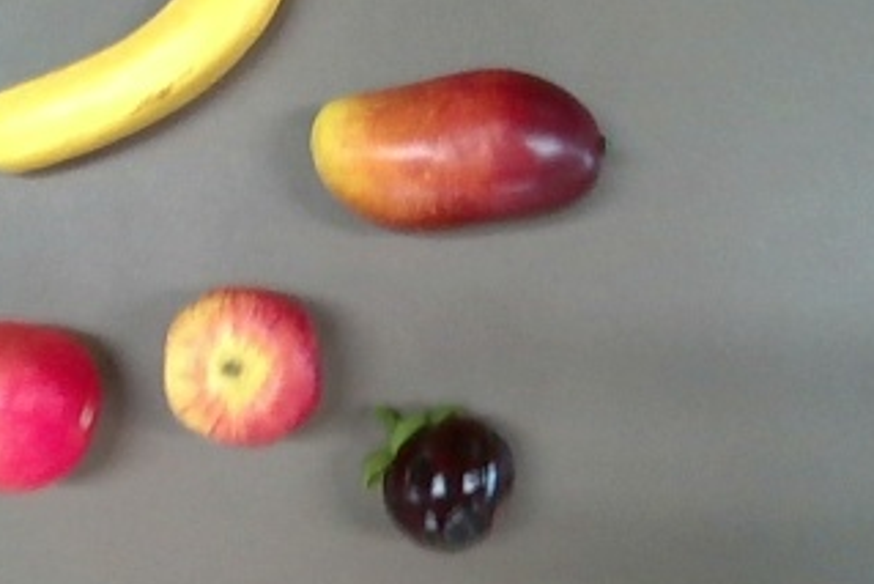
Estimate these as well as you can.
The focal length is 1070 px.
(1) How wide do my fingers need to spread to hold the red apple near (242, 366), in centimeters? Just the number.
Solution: 6.4
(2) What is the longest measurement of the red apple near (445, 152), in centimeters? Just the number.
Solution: 11.6
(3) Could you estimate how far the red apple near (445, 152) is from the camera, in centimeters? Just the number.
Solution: 42.9
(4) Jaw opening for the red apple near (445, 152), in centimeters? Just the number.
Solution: 6.2
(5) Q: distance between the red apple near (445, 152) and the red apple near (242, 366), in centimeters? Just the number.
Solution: 12.0
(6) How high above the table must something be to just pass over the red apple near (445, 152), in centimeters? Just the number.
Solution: 5.8
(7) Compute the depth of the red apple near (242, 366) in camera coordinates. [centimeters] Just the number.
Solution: 43.8
